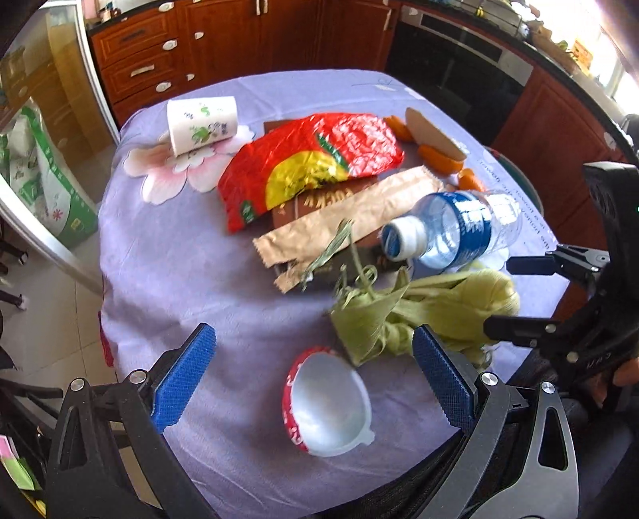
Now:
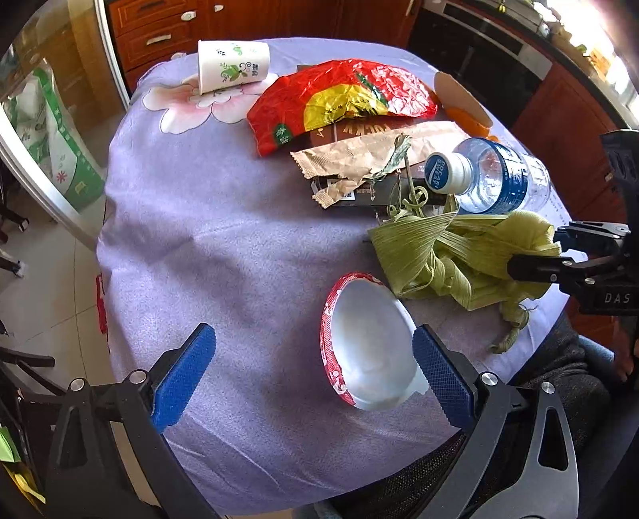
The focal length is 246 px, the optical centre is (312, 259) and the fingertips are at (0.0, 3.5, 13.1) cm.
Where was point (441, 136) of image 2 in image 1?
[404, 192]
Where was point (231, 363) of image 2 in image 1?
[220, 418]
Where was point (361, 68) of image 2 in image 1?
[322, 126]
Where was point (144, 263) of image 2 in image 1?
[143, 338]
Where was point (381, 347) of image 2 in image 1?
[338, 406]
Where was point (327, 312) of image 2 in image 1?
[289, 383]
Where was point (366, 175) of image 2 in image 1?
[320, 257]
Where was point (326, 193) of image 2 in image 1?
[286, 277]
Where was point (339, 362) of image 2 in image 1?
[297, 420]
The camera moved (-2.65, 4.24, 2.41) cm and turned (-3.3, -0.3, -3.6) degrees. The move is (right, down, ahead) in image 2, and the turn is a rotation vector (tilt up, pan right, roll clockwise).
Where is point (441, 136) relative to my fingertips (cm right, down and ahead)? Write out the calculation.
Same point in image 1: (404, 192)
Lens distortion: too large to triangulate
Estimated depth ≈ 18.0 cm
Right of the camera ≈ 11.6 cm
Down from the camera ≈ -11.1 cm
From the fingertips = (right, down, depth) − fingertips = (11.6, -11.1, 18.0) − (0.0, 3.5, 13.1) = (11.6, -14.6, 4.9) cm
Between the fingers? no
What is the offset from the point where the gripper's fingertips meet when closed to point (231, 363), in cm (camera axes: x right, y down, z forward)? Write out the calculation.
Same point in image 1: (220, 418)
Lens distortion: too large to triangulate
Estimated depth ≈ 11.7 cm
Right of the camera ≈ -4.3 cm
Down from the camera ≈ 5.5 cm
From the fingertips = (right, down, depth) − fingertips = (-4.3, 5.5, 11.7) − (0.0, 3.5, 13.1) = (-4.3, 2.0, -1.4) cm
Between the fingers? maybe
